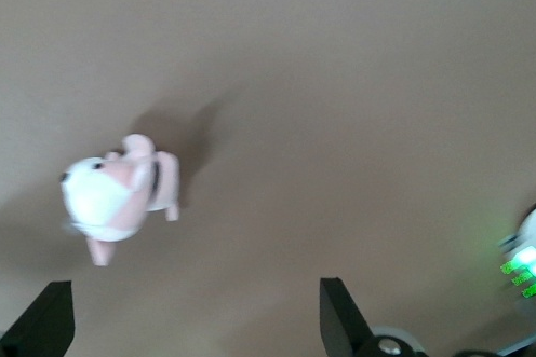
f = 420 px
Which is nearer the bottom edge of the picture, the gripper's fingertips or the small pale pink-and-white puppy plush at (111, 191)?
The gripper's fingertips
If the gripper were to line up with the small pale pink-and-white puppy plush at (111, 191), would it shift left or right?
Left
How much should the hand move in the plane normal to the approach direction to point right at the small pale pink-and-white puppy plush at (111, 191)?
Left 4.8 inches; down 2.0 inches
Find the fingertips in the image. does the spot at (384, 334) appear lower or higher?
Lower
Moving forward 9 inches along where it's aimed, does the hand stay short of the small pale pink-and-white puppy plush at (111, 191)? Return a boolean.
True
